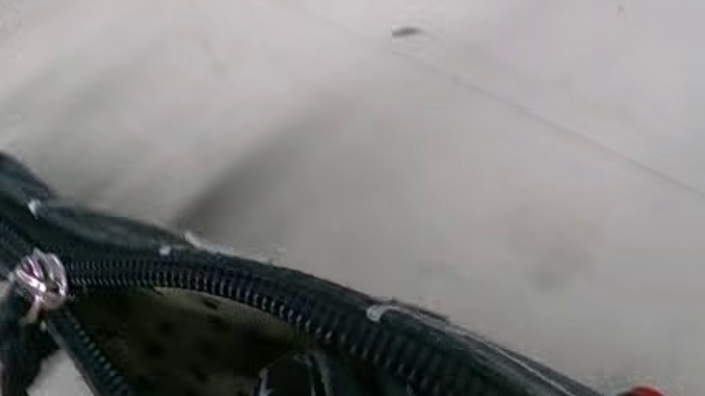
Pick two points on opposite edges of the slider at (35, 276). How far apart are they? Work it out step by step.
True size ≈ 1.0 cm
Endpoints: (26, 257), (53, 310)
Apparent size = sqrt((53 - 26)^2 + (310 - 257)^2) = 59 px
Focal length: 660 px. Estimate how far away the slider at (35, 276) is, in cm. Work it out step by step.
Distance from the camera = focal length * true size / apparent size = 660 * 1.0 / 59 = 11.2 cm
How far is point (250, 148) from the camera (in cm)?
29.5
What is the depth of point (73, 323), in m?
0.109
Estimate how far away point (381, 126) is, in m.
0.284
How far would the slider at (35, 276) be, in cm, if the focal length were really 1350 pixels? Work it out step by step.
Distance from the camera = focal length * true size / apparent size = 1350 * 1.0 / 59 = 22.9 cm
